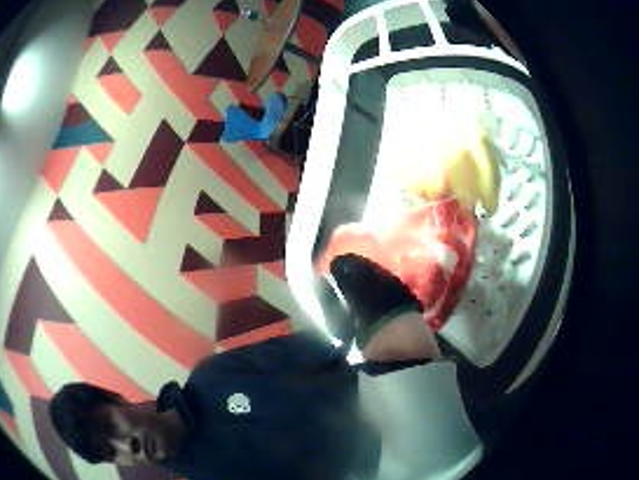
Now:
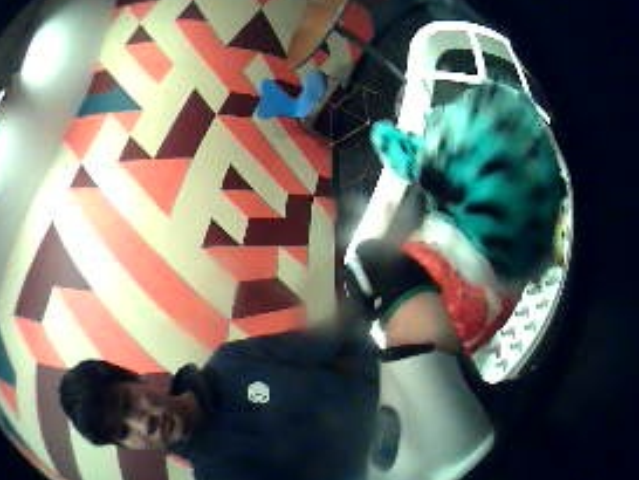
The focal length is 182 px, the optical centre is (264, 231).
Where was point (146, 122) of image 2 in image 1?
[118, 153]
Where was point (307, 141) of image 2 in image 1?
[274, 160]
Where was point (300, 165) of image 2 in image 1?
[269, 184]
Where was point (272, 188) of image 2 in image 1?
[244, 209]
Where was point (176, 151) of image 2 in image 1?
[149, 179]
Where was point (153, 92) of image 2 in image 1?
[124, 123]
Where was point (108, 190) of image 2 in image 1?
[85, 223]
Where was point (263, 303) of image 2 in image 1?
[244, 321]
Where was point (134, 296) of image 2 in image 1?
[116, 325]
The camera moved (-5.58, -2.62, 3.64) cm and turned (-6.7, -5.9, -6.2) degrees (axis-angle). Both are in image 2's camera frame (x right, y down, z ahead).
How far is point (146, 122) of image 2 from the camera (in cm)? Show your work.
In image 1: (118, 153)
Lens distortion: too large to triangulate
Estimated depth ≈ 139.2 cm
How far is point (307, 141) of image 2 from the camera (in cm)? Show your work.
In image 1: (274, 160)
Lens distortion: too large to triangulate
Estimated depth ≈ 217.5 cm
